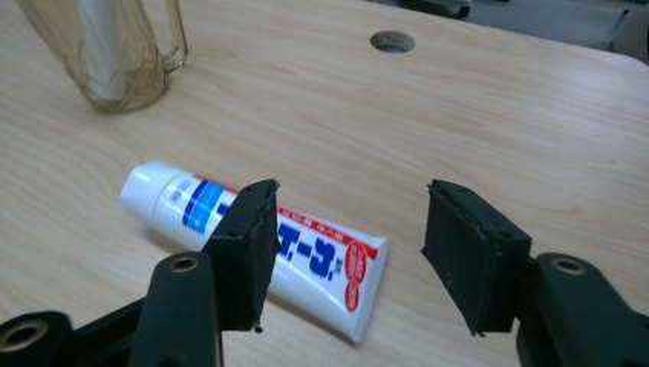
Is the toothpaste tube seen at [303, 262] at less than 130 millimetres from the camera? Answer yes or no.

no

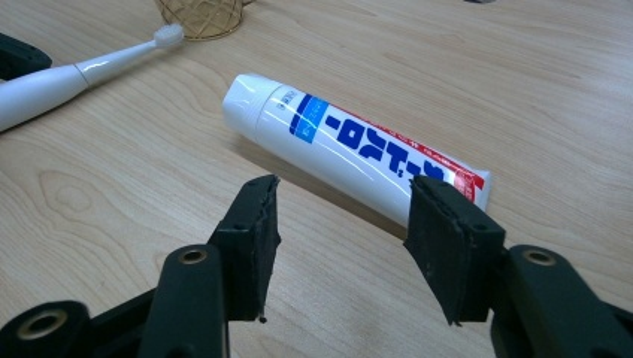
Is the spot at pixel [78, 106] at less than 400 millimetres from the camera? Answer yes or no.

yes

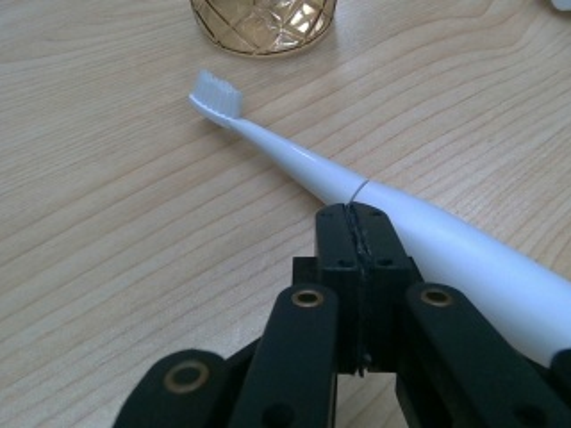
Is the toothbrush seen at [427, 241] at less than 60 millimetres from the camera? Answer yes or no.

no

